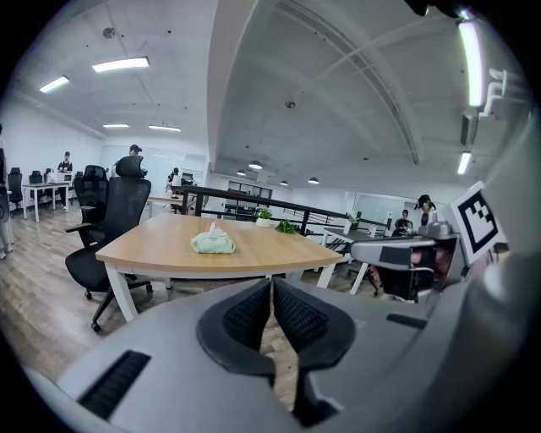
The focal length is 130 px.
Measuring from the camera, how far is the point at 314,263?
0.639 m

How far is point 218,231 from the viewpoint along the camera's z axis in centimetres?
53.8

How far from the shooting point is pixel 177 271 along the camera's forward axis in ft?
1.181

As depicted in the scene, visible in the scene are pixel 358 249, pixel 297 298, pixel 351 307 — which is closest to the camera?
pixel 351 307

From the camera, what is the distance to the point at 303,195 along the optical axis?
285.20 inches

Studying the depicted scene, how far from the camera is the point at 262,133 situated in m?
3.885

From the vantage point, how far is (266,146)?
4764 millimetres

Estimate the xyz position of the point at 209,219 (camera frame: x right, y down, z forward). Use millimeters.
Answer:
(-528, 22, 1039)

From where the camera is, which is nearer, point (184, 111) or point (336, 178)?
point (184, 111)

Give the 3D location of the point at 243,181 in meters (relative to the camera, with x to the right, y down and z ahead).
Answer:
(-1.432, -1.855, 6.444)

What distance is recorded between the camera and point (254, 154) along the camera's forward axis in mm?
5400

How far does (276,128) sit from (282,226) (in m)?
3.786

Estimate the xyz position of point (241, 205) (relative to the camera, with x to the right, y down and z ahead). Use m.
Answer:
(-1.787, -0.674, 7.685)

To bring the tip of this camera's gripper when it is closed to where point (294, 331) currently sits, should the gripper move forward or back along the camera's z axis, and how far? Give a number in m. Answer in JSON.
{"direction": "back", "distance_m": 0.038}

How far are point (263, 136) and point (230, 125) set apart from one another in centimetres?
119.9

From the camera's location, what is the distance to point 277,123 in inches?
129.55

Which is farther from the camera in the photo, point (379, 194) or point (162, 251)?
point (379, 194)

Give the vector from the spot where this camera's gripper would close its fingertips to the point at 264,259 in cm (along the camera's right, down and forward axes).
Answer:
(-3.6, 13.5, 44.2)

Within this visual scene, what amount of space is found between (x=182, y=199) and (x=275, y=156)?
183.85 inches

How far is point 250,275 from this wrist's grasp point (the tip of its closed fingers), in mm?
431

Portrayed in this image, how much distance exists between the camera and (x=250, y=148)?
496.4cm

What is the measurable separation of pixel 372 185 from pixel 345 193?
4.713 feet

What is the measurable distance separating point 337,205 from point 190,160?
7.225 meters

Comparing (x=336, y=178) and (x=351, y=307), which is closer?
(x=351, y=307)

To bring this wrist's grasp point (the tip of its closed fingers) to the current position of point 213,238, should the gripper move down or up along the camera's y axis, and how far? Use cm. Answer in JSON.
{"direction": "down", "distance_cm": 3.4}

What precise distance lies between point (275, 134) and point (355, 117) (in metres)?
2.525

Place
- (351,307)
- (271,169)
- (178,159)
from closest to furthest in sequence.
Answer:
(351,307), (178,159), (271,169)
